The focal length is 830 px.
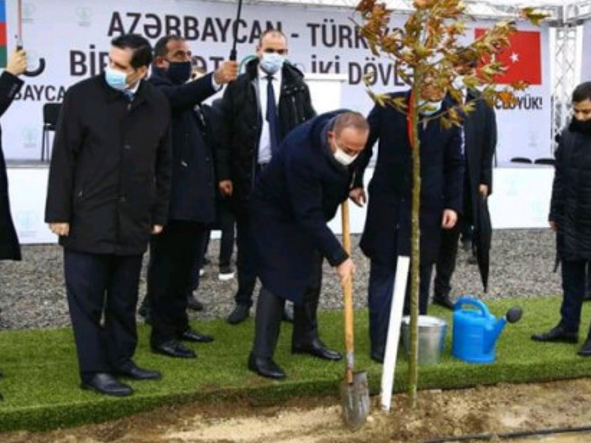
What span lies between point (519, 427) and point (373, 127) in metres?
1.90

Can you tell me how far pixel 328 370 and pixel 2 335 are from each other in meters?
2.18

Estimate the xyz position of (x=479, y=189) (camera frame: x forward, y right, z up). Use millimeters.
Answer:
(5863, 1311, 230)

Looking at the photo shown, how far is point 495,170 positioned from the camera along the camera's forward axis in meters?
11.0

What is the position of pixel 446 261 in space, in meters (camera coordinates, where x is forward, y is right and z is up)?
(6.23, 1.14, -0.30)

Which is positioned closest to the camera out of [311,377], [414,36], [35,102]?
[414,36]

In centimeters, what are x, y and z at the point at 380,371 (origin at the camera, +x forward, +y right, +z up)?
(457, 47, -83)

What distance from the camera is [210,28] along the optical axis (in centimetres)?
1264

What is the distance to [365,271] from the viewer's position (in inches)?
325

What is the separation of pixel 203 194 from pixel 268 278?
761mm

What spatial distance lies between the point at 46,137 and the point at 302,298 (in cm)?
855

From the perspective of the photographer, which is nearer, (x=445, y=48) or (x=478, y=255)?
(x=445, y=48)

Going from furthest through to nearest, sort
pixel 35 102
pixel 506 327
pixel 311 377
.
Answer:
pixel 35 102 > pixel 506 327 > pixel 311 377

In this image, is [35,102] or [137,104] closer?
[137,104]

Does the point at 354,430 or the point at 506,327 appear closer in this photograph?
the point at 354,430

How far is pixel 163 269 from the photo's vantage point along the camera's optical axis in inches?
193

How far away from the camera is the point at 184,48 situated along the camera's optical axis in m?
5.01

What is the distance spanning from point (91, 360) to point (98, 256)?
1.71 ft

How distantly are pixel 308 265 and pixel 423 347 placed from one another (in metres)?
0.87

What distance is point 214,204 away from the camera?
5.00 m

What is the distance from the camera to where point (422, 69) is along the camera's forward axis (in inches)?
151

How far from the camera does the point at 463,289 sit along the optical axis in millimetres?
7245

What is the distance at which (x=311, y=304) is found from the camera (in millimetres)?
4884
